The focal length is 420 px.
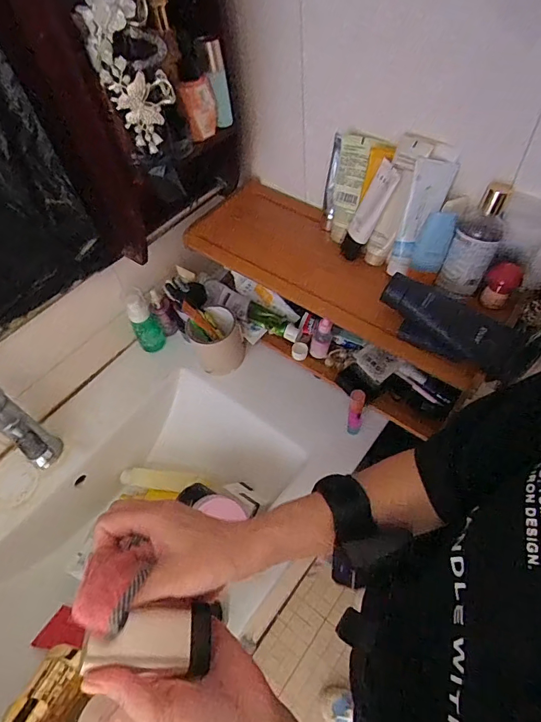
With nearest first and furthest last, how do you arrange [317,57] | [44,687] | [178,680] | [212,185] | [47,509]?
[178,680], [44,687], [317,57], [47,509], [212,185]

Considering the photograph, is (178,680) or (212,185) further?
(212,185)

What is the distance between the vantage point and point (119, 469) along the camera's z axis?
28.54 inches

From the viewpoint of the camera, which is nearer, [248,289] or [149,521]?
[149,521]

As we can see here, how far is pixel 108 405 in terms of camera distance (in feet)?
2.364

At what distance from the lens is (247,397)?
0.711 m

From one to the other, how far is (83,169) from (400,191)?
408 millimetres

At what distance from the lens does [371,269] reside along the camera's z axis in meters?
0.598

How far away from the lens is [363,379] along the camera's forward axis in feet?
2.177

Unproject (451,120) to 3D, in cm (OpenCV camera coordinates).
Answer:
(25.1, -33.3, 58.1)

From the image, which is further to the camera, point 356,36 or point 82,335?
point 82,335

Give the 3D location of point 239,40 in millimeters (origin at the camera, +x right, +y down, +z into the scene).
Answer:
(-41, -432, 564)

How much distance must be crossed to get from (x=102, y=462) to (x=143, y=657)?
0.461m

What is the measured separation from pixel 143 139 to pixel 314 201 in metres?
0.367

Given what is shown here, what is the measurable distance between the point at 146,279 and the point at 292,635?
99.0cm

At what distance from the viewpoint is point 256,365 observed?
733 millimetres

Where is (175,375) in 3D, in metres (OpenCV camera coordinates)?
(-0.169, 0.025, 0.741)

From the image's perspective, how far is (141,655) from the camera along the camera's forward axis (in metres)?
0.288

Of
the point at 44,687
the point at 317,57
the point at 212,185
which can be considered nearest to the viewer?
the point at 44,687

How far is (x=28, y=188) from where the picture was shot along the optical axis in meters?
0.501

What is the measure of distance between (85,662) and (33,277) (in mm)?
464

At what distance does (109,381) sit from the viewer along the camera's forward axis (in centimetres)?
73.1

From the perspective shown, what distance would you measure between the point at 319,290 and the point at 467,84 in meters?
0.306
